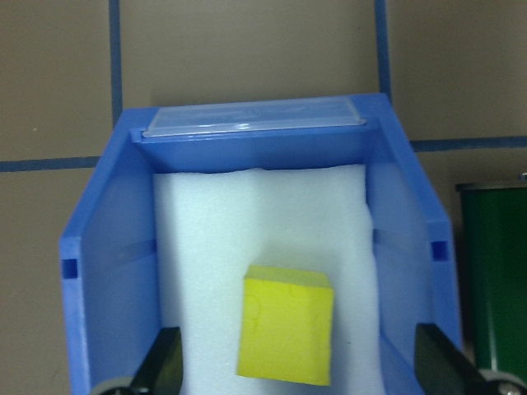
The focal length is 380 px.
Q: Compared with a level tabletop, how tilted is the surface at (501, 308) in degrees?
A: 1 deg
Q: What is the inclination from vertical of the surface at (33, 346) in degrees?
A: 90 deg
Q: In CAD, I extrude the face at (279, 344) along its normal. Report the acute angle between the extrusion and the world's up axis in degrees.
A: 1 deg
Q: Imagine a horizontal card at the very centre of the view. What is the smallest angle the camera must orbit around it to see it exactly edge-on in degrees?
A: 86 deg
